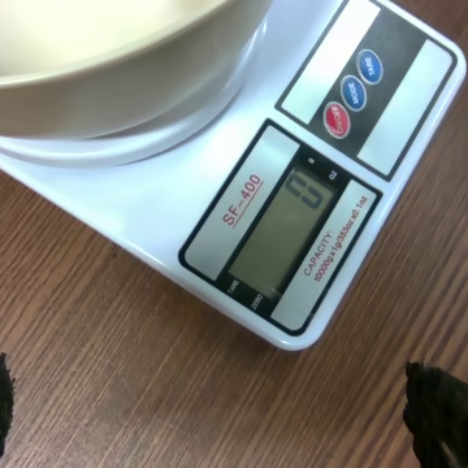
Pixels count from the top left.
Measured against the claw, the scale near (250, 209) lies right.
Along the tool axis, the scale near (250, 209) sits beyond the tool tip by 8.1 cm.
